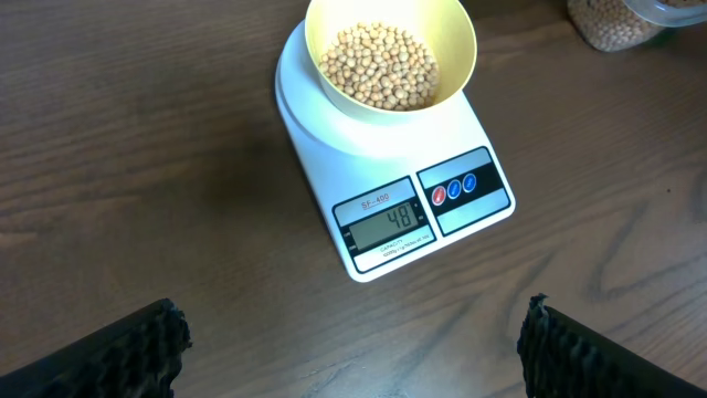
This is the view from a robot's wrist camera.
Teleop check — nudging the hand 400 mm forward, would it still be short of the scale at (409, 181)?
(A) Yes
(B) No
B
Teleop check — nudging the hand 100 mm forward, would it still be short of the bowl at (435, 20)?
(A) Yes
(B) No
A
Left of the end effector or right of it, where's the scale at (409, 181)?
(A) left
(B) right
B
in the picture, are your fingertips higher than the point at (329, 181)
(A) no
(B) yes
A
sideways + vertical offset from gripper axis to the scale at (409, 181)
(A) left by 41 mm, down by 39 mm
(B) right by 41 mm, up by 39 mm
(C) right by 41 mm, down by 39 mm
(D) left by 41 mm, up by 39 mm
C
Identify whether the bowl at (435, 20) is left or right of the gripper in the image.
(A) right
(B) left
A
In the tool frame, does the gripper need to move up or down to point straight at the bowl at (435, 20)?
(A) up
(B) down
A
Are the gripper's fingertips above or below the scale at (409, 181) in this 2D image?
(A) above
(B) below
B
